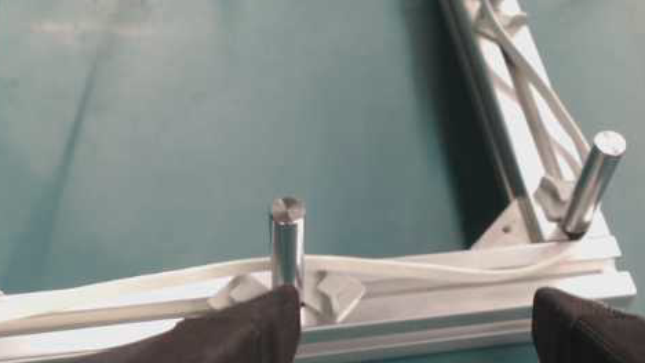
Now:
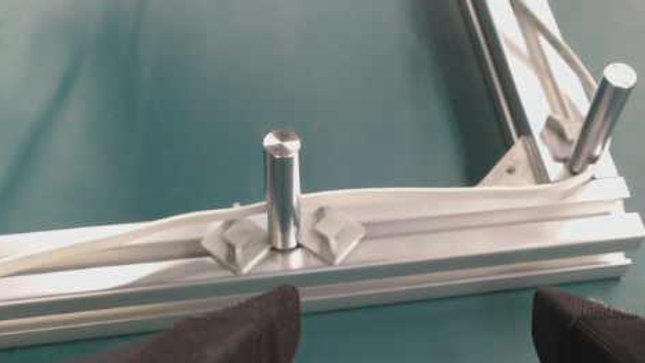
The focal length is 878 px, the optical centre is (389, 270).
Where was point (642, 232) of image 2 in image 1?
[633, 290]
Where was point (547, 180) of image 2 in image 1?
[542, 239]
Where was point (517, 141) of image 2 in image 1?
[513, 201]
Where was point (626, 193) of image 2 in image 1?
[617, 252]
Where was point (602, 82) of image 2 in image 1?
[593, 149]
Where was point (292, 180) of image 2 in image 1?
[296, 244]
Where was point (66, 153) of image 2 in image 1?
[78, 212]
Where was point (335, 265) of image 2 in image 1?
[336, 323]
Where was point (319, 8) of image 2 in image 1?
[322, 70]
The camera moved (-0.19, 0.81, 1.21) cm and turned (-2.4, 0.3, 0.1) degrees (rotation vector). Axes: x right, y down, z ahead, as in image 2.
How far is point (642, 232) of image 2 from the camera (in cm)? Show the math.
Match in image 1: (633, 290)
Lens distortion: small
Corrected for the turn = (633, 290) rotated by (2.4, -0.3, -0.1) degrees = (628, 253)
Parallax in y = 253 - 232 = 21 px
Pixels from centre = 253 - 270 = -17 px
Depth = (focal length · move down - pixels from centre · move ahead) / parallax = (878 · 0.81 - (-17) · 1.21) / 21 = (711.18 - (-20.57)) / 21 = 731.75 / 21 = 34.8 cm
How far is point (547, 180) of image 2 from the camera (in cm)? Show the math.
Match in image 1: (542, 239)
Lens distortion: small
Corrected for the turn = (542, 239) rotated by (2.4, -0.3, -0.1) degrees = (538, 202)
Parallax in y = 202 - 180 = 22 px
Pixels from centre = 202 - 270 = -68 px
Depth = (focal length · move down - pixels from centre · move ahead) / parallax = (878 · 0.81 - (-68) · 1.21) / 22 = (711.18 - (-82.28)) / 22 = 793.46 / 22 = 36.1 cm
